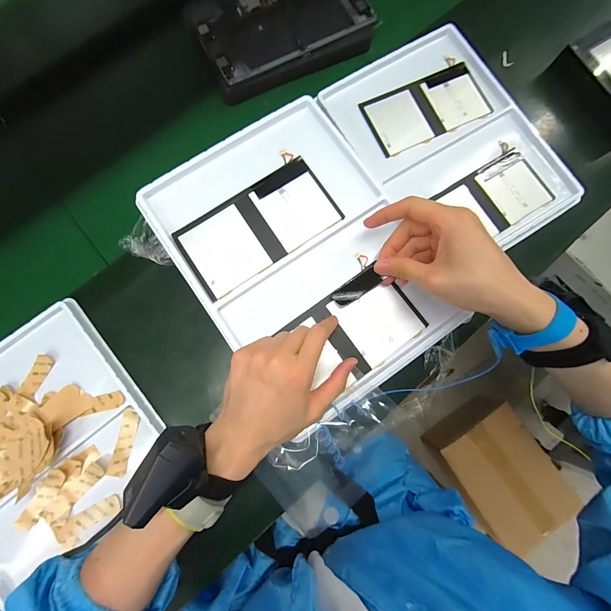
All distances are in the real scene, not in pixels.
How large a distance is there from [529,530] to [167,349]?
1121mm

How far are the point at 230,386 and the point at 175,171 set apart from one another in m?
0.249

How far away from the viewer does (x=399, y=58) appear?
43.1 centimetres

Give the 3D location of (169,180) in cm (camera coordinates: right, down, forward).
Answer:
(-15.5, -14.2, 32.8)

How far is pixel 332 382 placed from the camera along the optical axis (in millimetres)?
278

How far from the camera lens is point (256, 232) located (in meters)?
0.326

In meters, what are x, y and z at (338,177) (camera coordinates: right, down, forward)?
(0.038, -0.151, 0.340)

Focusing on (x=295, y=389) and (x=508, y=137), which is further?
(x=508, y=137)

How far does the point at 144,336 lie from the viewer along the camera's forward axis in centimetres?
38.8

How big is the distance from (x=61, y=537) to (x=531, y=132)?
80.8cm

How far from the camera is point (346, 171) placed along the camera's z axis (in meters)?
0.342

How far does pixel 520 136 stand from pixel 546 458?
92.6cm

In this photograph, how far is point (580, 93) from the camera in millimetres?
466

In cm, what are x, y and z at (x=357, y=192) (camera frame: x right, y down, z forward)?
(6.1, -13.1, 33.6)

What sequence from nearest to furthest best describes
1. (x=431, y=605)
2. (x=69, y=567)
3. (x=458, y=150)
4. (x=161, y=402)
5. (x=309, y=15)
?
(x=431, y=605)
(x=69, y=567)
(x=161, y=402)
(x=458, y=150)
(x=309, y=15)

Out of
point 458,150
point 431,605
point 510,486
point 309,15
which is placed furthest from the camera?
point 510,486

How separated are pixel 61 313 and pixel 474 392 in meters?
1.206

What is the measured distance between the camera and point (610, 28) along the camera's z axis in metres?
0.425

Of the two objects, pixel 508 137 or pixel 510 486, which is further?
pixel 510 486

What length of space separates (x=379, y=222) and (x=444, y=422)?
0.968 metres

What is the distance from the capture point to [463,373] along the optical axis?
1.056 meters

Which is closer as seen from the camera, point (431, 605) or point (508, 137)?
point (431, 605)

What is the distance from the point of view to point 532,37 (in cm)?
43.5
